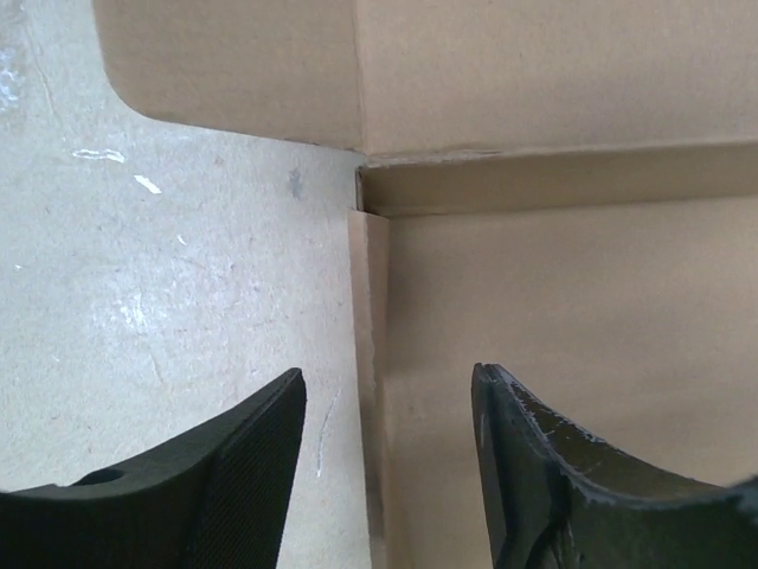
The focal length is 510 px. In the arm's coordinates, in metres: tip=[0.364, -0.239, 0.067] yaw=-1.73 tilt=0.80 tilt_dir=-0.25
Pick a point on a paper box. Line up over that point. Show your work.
Paper box: at (609, 245)
Spot straight below the gripper: (388, 345)
Error right in the picture ≈ 0.090 m
Error up in the picture ≈ 0.040 m
Picture right, in the arm's axes = (cos(yaw), sin(yaw)) = (cos(-1.73), sin(-1.73)) = (-0.159, -0.987)
Picture up, in the arm's axes = (-sin(yaw), cos(yaw)) = (0.987, -0.159)
Move = error right · picture right + error up · picture up = 0.090 · (-0.159, -0.987) + 0.040 · (0.987, -0.159) = (0.025, -0.095) m
New position = tip + move = (0.364, -0.239) + (0.025, -0.095) = (0.389, -0.334) m
Distance to move = √(0.025² + (-0.095)²) = 0.098 m
Lined up to begin with (within 0.02 m)? 0.098 ≥ 0.02, so no
